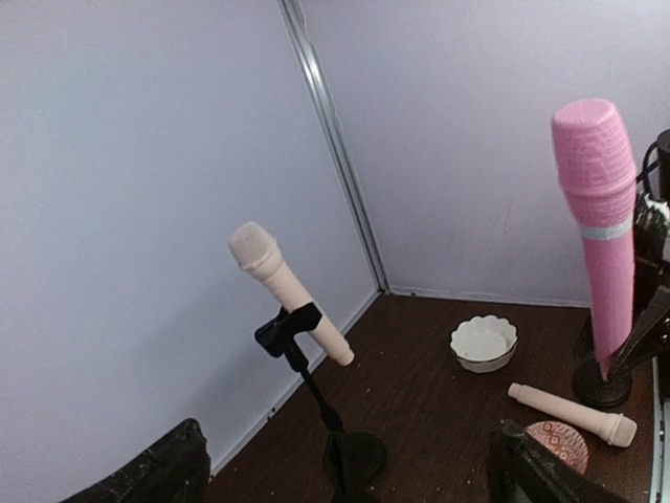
Q: Looking at this image, if the gripper moves 14 centimeters forward, will the fingertips stop short of the cream microphone at (254, 248)? Yes or no?
A: yes
Q: Is the pink microphone at (592, 144) currently positioned left of the claw? Yes or no?
A: no
Q: Left or right: which way does the cream microphone at (254, 248) travel to reach the pink microphone at (592, 144) in this shot?
A: right
Q: Suppose the cream microphone at (254, 248) doesn't move. Would the pink microphone at (592, 144) have to travel farther from the camera or closer to the camera to reach it?
A: farther
Q: If someone slid the cream microphone at (254, 248) over to the pink microphone at (592, 144), would it travel up or down in the frame?
A: up
